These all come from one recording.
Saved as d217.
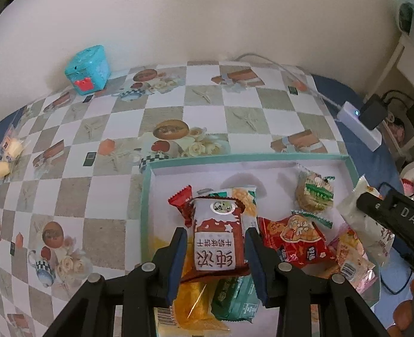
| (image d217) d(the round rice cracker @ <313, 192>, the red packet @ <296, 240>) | 3 inches. |
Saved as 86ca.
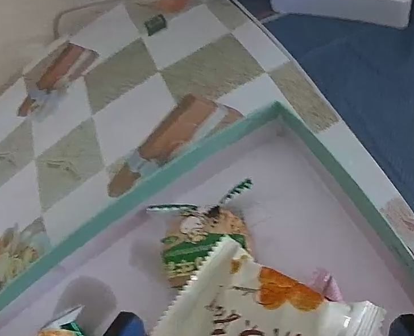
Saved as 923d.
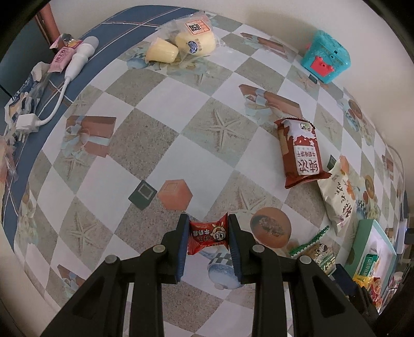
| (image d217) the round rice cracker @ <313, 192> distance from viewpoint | 8 inches. |
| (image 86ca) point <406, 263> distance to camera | 6 inches. |
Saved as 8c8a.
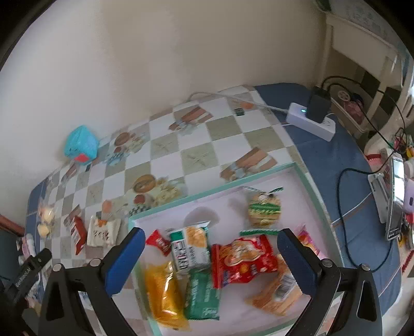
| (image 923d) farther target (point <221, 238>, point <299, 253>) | Point <299, 253>. |
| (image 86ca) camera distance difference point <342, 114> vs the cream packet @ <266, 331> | 4 inches. |
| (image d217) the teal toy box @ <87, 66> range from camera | 10 inches. |
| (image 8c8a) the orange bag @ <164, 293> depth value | 6 inches. |
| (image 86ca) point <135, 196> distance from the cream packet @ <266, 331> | 4 inches. |
